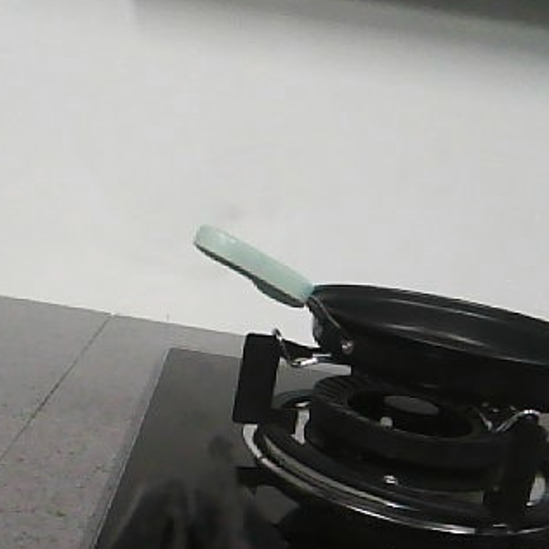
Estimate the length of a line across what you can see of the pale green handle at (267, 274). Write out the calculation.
Physical span: about 6.2 cm
Edges: (197, 234), (307, 298)
Span in pixels = sqrt((307 - 197)^2 + (298 - 234)^2) = 127 px
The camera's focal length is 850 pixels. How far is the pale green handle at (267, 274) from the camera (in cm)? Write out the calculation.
Depth = focal length * physical span / span in pixels = 850 * 6.2 / 127 = 41.5 cm
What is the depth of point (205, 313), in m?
0.747
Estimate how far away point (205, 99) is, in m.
0.694
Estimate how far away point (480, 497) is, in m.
0.417
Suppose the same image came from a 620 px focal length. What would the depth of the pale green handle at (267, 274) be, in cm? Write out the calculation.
Depth = focal length * physical span / span in pixels = 620 * 6.2 / 127 = 30.3 cm
